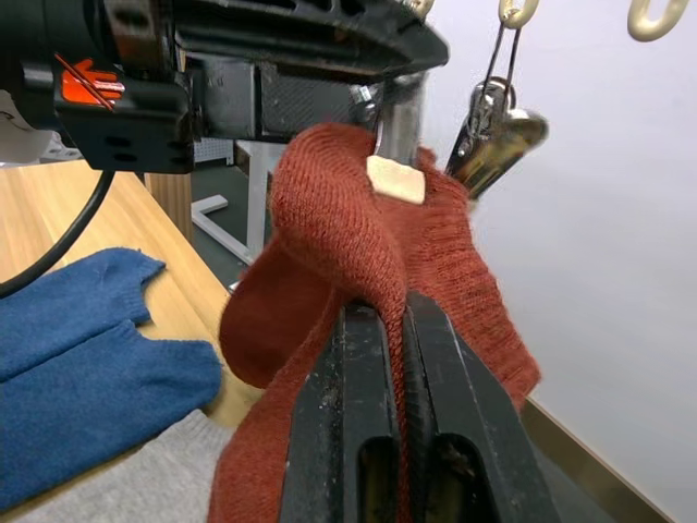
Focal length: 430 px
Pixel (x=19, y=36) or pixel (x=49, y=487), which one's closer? Pixel (x=19, y=36).
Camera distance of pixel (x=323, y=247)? 0.088 metres.
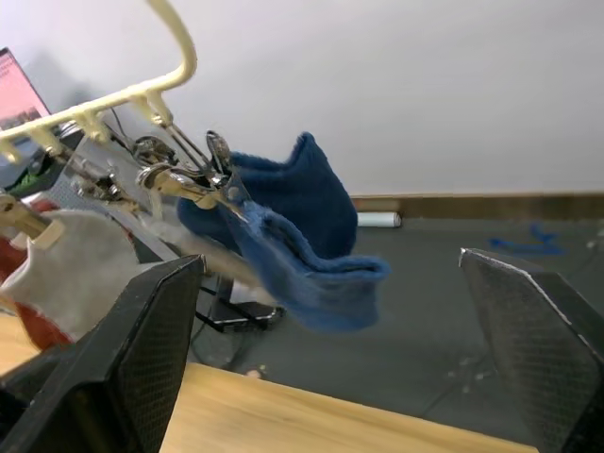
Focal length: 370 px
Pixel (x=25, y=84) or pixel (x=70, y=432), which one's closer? Pixel (x=70, y=432).
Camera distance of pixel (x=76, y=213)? 0.262 metres.
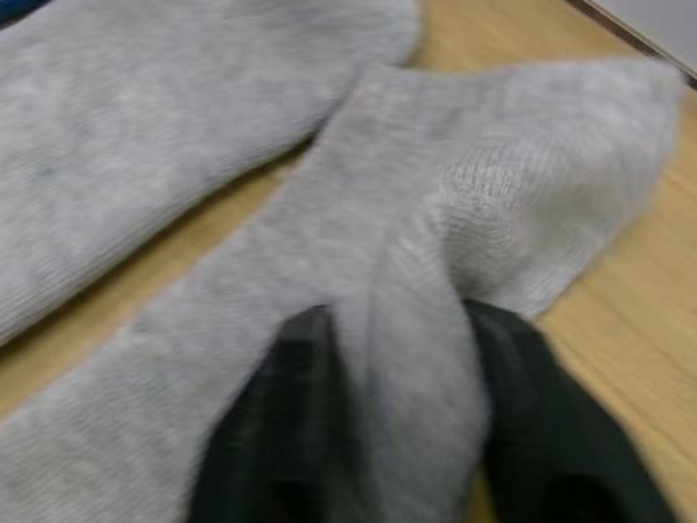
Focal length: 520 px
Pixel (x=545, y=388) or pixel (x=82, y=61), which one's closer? Pixel (x=545, y=388).
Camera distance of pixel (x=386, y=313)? 0.086 metres.
